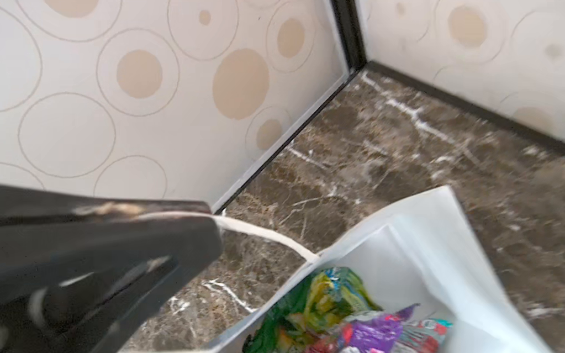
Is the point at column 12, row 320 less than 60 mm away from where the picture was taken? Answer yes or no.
No.
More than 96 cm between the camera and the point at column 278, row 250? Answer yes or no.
No.
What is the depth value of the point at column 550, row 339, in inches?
13.8 in.
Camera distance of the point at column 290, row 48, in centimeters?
63.2 cm.
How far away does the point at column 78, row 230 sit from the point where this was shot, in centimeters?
10.4 cm.
